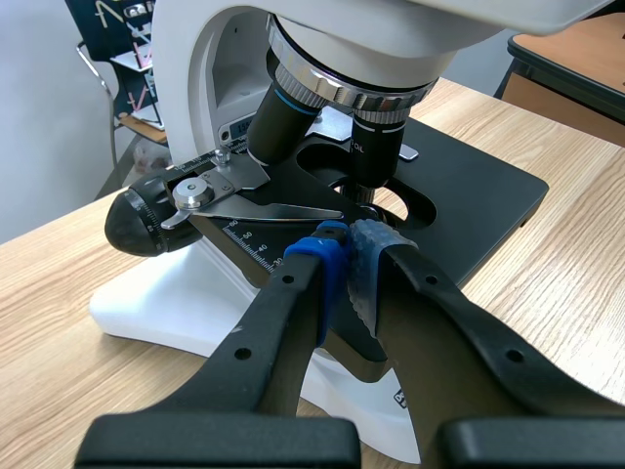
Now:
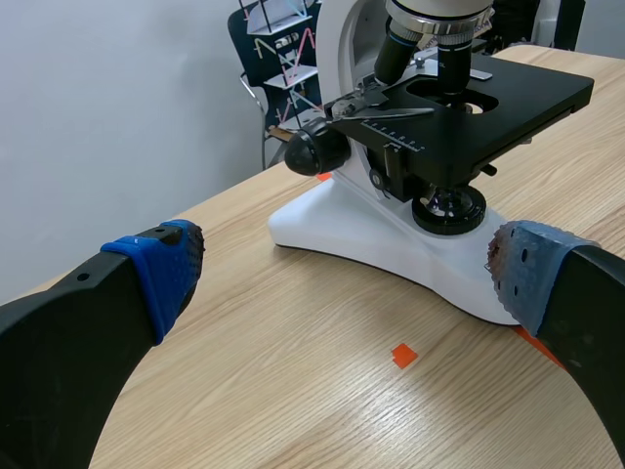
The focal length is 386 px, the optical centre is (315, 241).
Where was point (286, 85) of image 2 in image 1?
[140, 67]
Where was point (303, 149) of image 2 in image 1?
[134, 223]
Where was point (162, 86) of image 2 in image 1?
out of view
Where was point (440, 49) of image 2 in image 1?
[358, 124]
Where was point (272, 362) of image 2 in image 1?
out of view
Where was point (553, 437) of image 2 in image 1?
out of view
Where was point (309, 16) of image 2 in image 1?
out of view
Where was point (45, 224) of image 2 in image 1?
out of view
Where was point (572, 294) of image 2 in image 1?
on the gripper
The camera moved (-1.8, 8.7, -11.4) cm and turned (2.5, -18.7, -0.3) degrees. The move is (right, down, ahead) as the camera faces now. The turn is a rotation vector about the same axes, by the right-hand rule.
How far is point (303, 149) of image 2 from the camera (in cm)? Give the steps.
In image 1: (134, 223)
Lens distortion: small
Corrected for the turn = (134, 223) rotated by (-2.5, 18.7, 0.3) degrees = (272, 240)
Disparity in y = 240 - 149 = 91 px
Pixels from centre = 240 - 241 = -1 px
Depth = (focal length * move down - pixels from centre * move ahead) / disparity = (386 * 8.7 - (-1) * (-11.4)) / 91 = (3358.2 - 11.4) / 91 = 3346.8 / 91 = 36.8 cm
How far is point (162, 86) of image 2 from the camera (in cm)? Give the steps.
In image 1: out of view, so can't triangulate
Estimated depth ~ 134.8 cm
